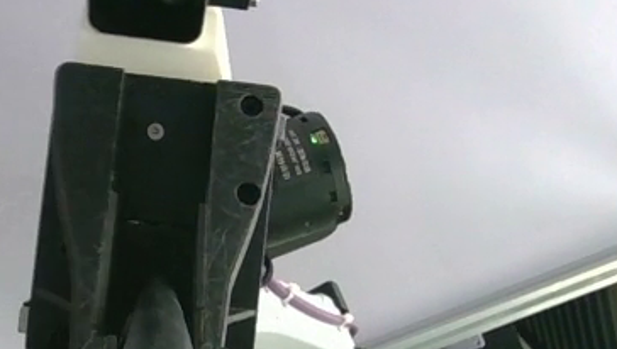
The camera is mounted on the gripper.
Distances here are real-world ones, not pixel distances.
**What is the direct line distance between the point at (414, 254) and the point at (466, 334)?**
131 mm

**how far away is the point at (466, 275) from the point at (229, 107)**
749 mm

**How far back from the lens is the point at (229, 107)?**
244 mm

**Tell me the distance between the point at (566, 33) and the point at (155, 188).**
729 mm

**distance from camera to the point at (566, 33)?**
879 mm

